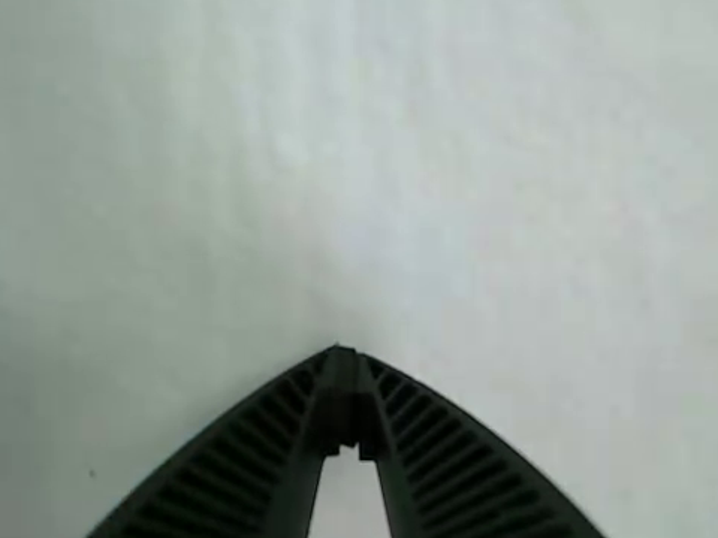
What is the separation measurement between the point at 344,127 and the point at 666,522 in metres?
0.094

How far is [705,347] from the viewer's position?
0.117 m

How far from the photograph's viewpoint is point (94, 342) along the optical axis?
0.136 m

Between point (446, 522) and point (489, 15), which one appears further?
point (489, 15)

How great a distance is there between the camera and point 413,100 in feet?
0.388

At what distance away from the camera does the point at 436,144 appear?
11.9 centimetres

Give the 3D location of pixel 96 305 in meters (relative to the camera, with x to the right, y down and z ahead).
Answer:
(-0.051, 0.007, 0.135)

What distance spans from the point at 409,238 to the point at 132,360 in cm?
6.0

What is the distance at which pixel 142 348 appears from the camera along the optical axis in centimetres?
13.5

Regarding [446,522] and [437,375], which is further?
[437,375]

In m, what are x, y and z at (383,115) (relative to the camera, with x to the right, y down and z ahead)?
(0.004, -0.027, 0.120)

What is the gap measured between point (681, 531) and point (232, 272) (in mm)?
97

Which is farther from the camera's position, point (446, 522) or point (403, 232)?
point (403, 232)

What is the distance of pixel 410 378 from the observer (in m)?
0.114

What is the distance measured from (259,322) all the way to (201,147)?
3.4cm

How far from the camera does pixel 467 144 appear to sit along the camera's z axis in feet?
0.387

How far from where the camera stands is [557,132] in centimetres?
11.5

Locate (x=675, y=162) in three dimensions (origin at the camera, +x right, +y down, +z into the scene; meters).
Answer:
(0.054, -0.018, 0.113)

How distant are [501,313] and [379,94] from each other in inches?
1.77

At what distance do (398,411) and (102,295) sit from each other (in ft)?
0.211

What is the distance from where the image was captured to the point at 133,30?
0.408ft
